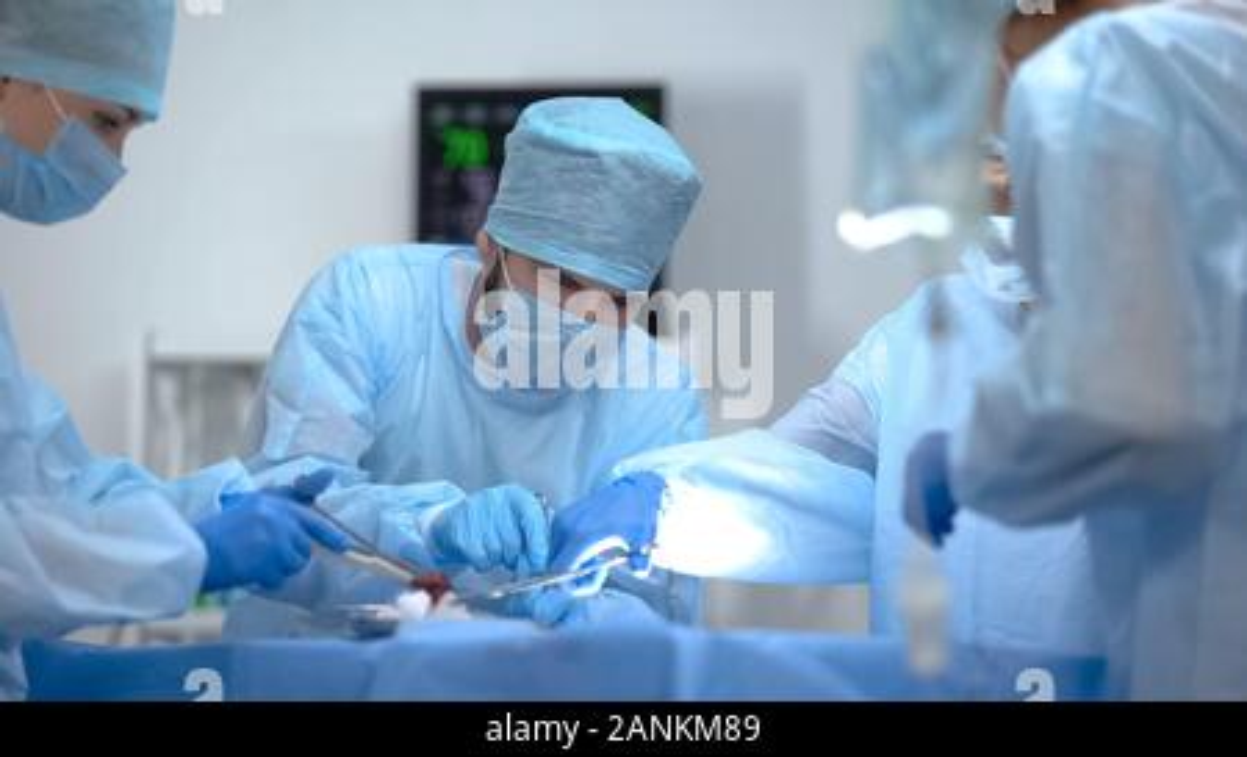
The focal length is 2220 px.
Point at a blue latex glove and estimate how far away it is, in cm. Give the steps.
Location: (264, 539)
Edge pixels: (209, 558), (317, 517)
Apparent size = √((317 − 209)² + (558 − 517)²) = 116 px
Real size ≈ 12.0 cm
Distance = focal length × real size ÷ apparent size = 2220 × 12.0 ÷ 116 = 229.7 cm
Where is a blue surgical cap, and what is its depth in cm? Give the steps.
Location: (594, 192)
Edge pixels: (508, 159), (683, 225)
Apparent size = √((683 − 508)² + (225 − 159)²) = 187 px
Real size ≈ 23.5 cm
Distance = focal length × real size ÷ apparent size = 2220 × 23.5 ÷ 187 = 279.0 cm
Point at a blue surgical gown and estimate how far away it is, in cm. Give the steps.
Location: (860, 486)
Edge pixels: (627, 464), (1082, 542)
Apparent size = √((1082 − 627)² + (542 − 464)²) = 462 px
Real size ≈ 53.2 cm
Distance = focal length × real size ÷ apparent size = 2220 × 53.2 ÷ 462 = 255.6 cm
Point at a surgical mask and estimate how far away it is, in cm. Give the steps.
Location: (530, 336)
Edge pixels: (500, 250), (555, 386)
Apparent size = √((555 − 500)² + (386 − 250)²) = 147 px
Real size ≈ 18.9 cm
Distance = focal length × real size ÷ apparent size = 2220 × 18.9 ÷ 147 = 285.4 cm
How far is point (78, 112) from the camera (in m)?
2.534
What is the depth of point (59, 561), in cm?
219.5
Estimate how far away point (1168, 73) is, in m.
2.059
